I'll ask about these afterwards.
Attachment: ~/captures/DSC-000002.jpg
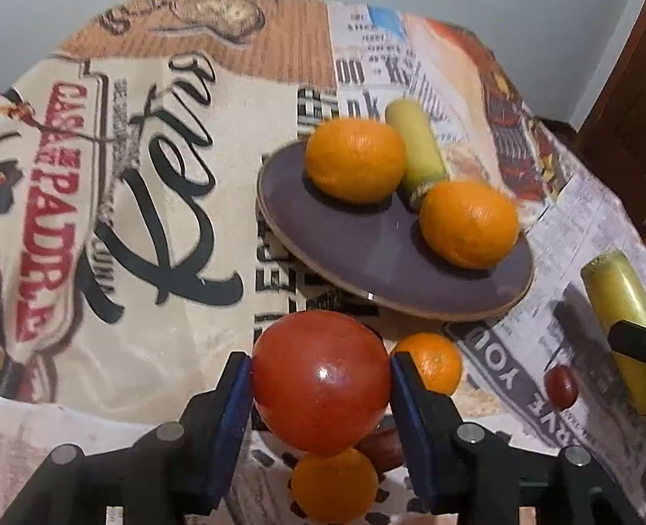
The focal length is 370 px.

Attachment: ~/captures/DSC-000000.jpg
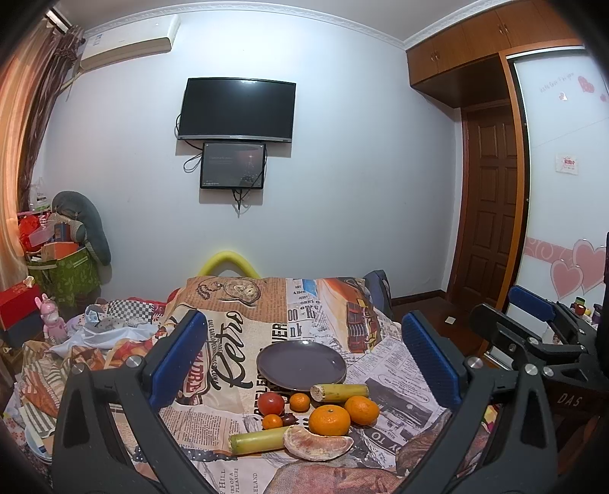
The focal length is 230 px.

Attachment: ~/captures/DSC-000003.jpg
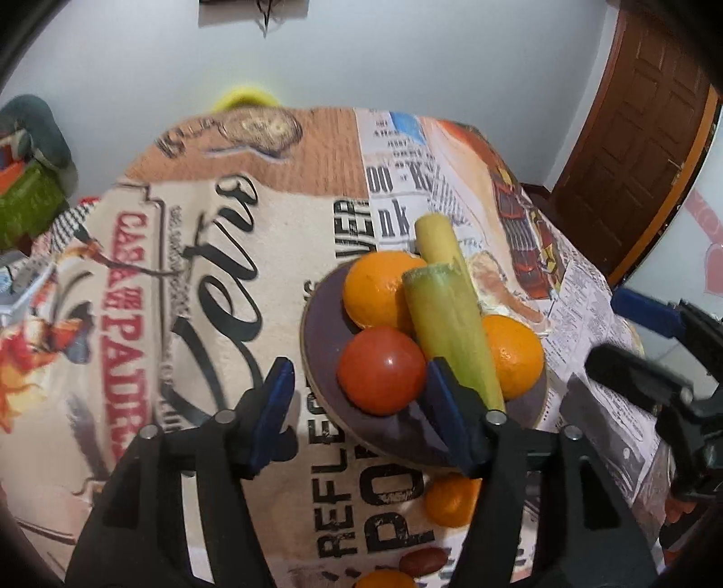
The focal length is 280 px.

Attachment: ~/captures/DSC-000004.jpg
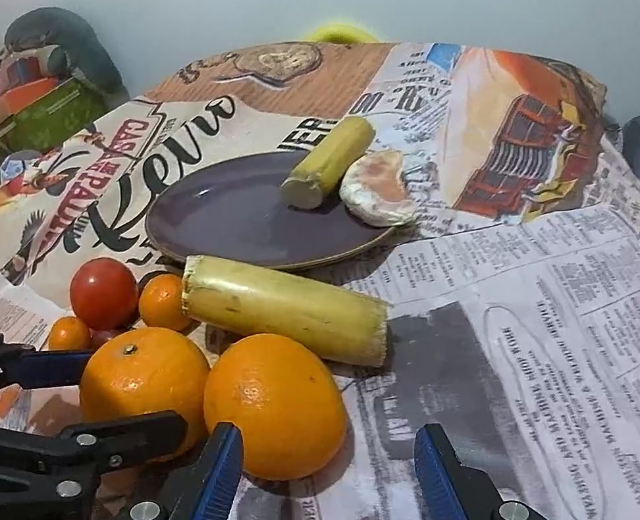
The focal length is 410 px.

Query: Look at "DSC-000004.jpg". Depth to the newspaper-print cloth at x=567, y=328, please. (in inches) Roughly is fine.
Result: About 8 inches from the camera.
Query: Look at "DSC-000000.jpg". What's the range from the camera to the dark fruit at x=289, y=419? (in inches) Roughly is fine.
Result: Approximately 12 inches.
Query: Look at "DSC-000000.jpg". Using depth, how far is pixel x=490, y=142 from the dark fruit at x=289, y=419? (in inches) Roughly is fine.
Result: My estimate is 96 inches.
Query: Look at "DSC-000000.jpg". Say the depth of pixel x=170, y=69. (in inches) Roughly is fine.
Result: Its depth is about 42 inches.
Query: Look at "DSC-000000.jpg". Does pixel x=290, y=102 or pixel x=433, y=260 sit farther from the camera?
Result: Pixel x=433, y=260 is further.
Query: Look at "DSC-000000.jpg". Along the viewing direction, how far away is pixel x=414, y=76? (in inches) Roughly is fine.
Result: Roughly 60 inches.
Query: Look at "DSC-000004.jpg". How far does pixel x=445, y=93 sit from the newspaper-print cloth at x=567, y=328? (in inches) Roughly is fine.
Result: The distance is about 13 inches.
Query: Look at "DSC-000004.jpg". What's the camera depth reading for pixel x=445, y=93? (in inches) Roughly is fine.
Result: 17 inches, roughly.
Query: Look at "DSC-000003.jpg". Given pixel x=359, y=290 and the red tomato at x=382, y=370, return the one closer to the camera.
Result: Pretty sure it's the red tomato at x=382, y=370.
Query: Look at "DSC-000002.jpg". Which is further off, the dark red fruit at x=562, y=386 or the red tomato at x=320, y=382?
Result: The dark red fruit is the farther one.
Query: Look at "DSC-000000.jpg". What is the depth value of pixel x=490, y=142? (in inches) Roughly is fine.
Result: Its depth is about 59 inches.
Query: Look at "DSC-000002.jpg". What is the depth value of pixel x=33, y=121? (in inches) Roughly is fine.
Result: It's about 9 inches away.
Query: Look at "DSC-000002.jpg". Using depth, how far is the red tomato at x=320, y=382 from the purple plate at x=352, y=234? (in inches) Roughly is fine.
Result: Somewhere around 5 inches.
